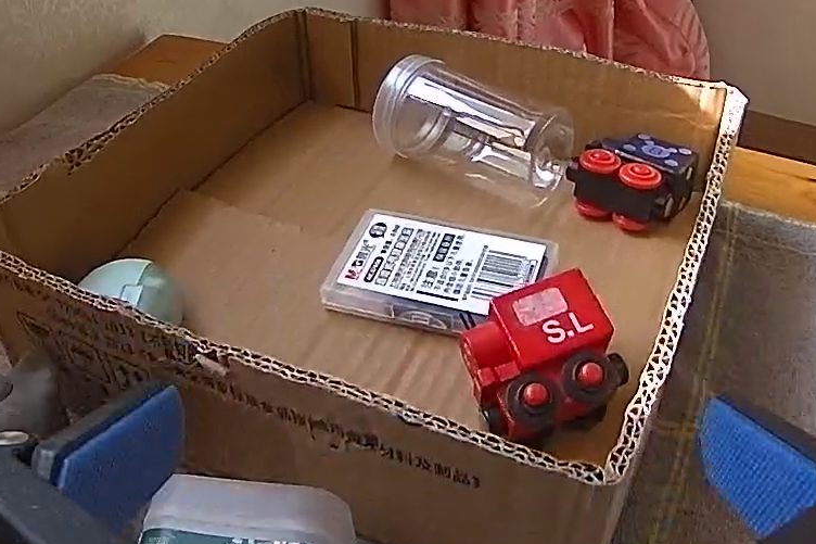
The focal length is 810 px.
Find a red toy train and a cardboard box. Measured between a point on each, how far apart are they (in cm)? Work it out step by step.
Red toy train: pixel (542, 369), depth ≈ 27.0 cm
Cardboard box: pixel (241, 178), depth ≈ 41.5 cm
Difference across the image ≈ 15.7 cm
Depth difference = 41.5 - 27.0 = 14.5 cm
Total distance = √(difference across the image² + depth difference²) = √(15.7² + 14.5²) = 21.4 cm
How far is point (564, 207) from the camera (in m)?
0.400
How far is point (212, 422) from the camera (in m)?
0.253
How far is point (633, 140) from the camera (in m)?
0.400
